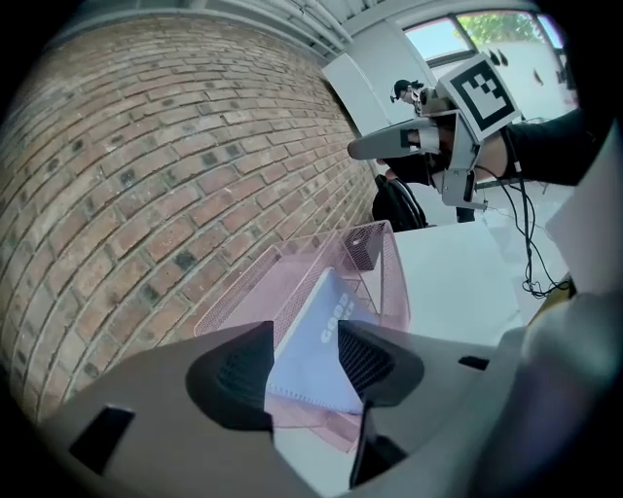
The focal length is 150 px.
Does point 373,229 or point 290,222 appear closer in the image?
point 373,229

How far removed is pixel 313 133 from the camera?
2.125ft

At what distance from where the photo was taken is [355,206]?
0.88m

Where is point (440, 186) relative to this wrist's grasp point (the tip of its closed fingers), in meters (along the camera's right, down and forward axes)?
(0.147, -0.130, 0.022)

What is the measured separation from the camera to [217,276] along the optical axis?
0.32 meters

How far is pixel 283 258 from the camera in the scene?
43.5 centimetres

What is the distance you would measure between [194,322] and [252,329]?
1.026 ft

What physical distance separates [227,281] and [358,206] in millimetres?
863

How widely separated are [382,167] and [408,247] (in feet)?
3.32

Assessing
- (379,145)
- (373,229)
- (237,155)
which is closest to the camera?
(379,145)

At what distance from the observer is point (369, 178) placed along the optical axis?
1168 millimetres

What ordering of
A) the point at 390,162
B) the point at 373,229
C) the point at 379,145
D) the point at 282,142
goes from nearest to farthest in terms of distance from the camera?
the point at 379,145, the point at 390,162, the point at 373,229, the point at 282,142

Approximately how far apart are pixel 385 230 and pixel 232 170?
41.1cm

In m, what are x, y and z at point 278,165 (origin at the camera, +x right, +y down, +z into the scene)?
(-0.109, -0.302, 0.475)

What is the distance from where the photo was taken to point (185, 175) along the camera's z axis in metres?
0.27

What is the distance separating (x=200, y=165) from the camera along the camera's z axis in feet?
0.95

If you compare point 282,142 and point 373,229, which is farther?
point 282,142

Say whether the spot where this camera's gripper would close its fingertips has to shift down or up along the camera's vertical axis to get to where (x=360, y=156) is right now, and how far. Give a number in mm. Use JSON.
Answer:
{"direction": "up", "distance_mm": 170}

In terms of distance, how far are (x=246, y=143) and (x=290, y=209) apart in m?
0.27

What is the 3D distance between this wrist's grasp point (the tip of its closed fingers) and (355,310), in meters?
0.17

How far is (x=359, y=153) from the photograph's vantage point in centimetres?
15.5

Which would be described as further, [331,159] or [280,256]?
[331,159]

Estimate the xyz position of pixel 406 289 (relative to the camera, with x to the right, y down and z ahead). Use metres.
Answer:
(0.192, 0.077, 0.256)

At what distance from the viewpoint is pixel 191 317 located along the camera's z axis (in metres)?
0.26

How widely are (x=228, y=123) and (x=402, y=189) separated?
81.2cm

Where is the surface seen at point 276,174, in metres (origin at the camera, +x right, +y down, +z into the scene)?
(-0.112, -0.261, 0.466)

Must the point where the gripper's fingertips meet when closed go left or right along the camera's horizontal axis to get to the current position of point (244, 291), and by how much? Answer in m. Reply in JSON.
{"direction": "left", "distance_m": 0.177}
